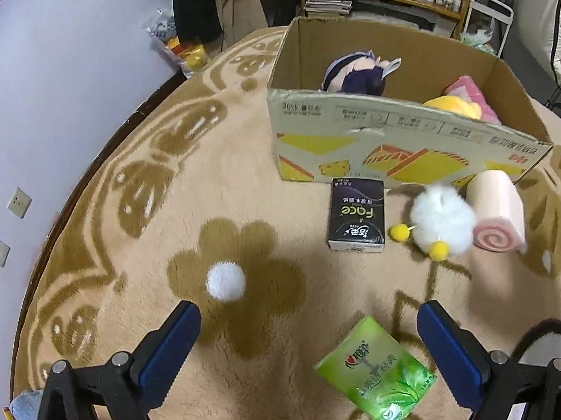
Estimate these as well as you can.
(1) Which half of the photo should I crop off to remove the yellow plush, left or right?
Solution: right
(2) Which side edge of the image is the pink soft toy at (471,91) not nearer to than the dark-haired plush doll, right or left?
Solution: left
(3) If this photo were rotated a quarter turn counterclockwise, would the yellow plush end up below or above the dark-haired plush doll?
Solution: above
(4) Say the fluffy white pom-pom toy at (440,220) is blown leftward. Does it drift toward the edge or the middle of the image?
Solution: the middle
(5) Imagine a barrier running down the left edge of the frame. Which would be nearer to it sideways, the pink soft toy at (471,91) or the glossy black tissue pack at (357,215)?
Solution: the glossy black tissue pack
